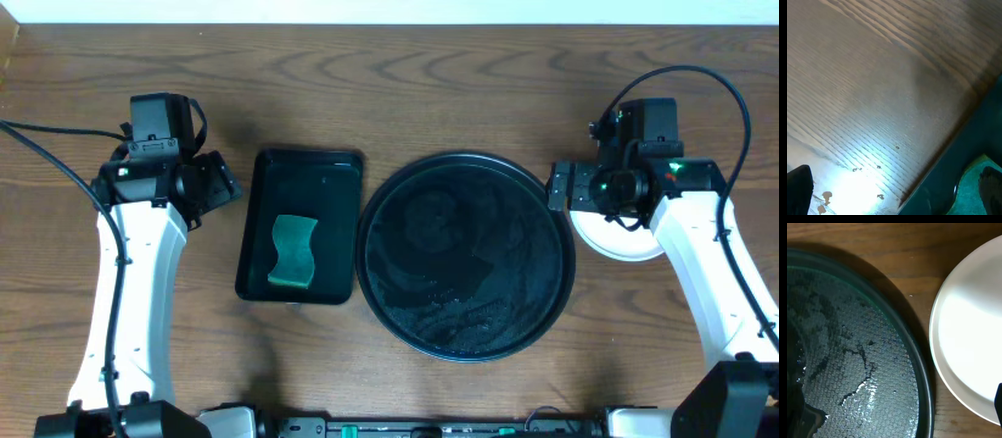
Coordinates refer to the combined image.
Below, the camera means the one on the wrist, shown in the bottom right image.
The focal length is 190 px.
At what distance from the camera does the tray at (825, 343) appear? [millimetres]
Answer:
233 millimetres
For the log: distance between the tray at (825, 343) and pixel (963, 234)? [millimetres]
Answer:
196 millimetres
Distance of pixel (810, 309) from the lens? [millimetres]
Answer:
232 millimetres
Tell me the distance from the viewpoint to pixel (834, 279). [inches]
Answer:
8.8 inches
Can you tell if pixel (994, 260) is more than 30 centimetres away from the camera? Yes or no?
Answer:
no
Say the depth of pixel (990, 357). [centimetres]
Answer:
20.7 centimetres
